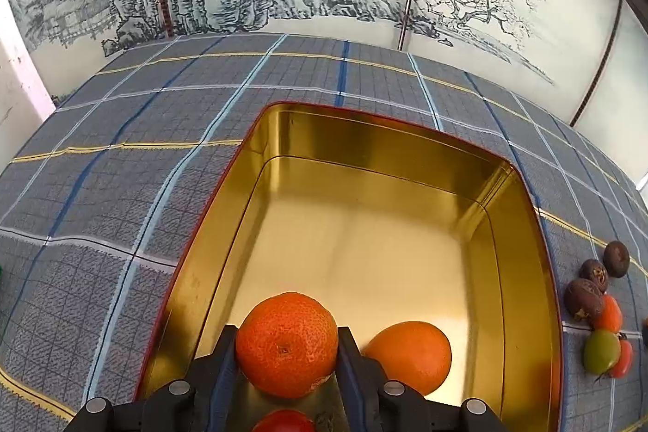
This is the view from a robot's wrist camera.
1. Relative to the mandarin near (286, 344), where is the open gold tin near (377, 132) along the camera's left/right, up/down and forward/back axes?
0.058m right, 0.110m up, 0.067m forward.
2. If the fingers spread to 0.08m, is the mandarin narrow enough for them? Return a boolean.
True
